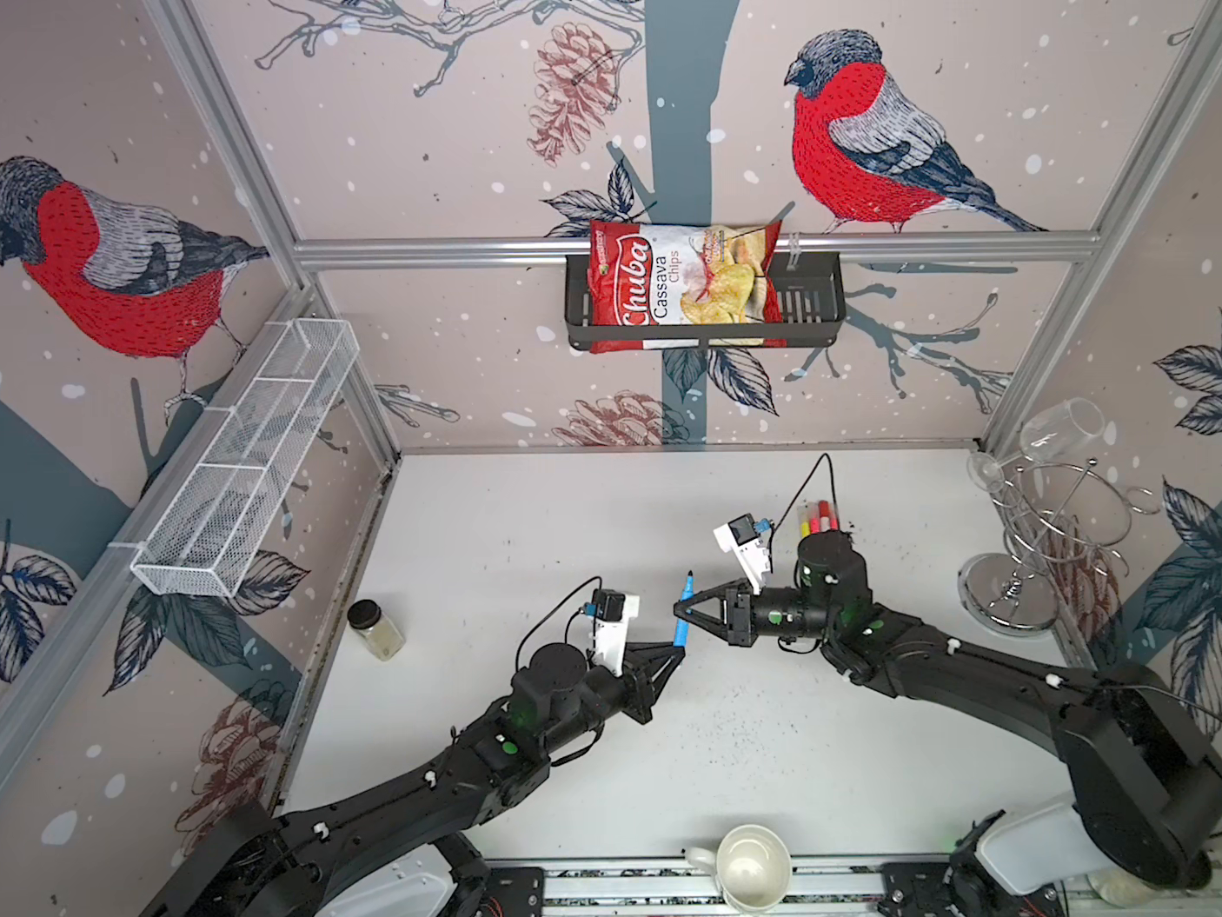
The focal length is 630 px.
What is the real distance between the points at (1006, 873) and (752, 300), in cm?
73.7
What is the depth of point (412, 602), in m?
1.017
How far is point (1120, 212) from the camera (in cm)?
89.0
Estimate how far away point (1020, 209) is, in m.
0.922
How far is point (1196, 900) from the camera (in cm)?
74.9
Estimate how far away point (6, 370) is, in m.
0.554
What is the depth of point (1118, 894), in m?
0.741
